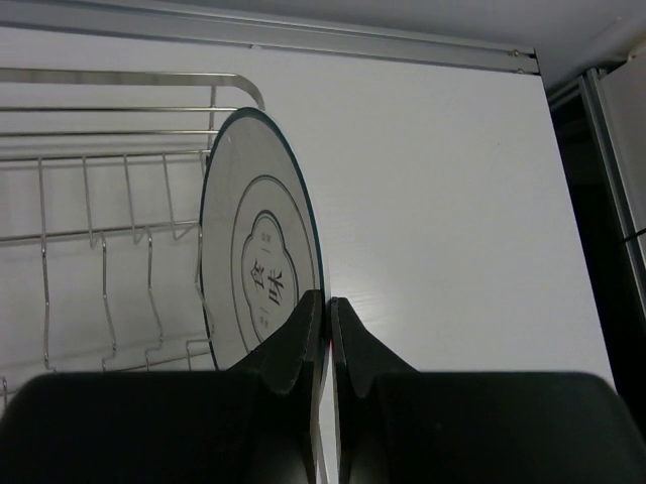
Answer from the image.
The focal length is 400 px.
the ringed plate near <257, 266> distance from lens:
19.9 cm
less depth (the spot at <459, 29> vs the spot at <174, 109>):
the spot at <174, 109>
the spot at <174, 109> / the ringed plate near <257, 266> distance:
23.7 cm
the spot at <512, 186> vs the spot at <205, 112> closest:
the spot at <205, 112>
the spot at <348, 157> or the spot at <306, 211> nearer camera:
the spot at <306, 211>
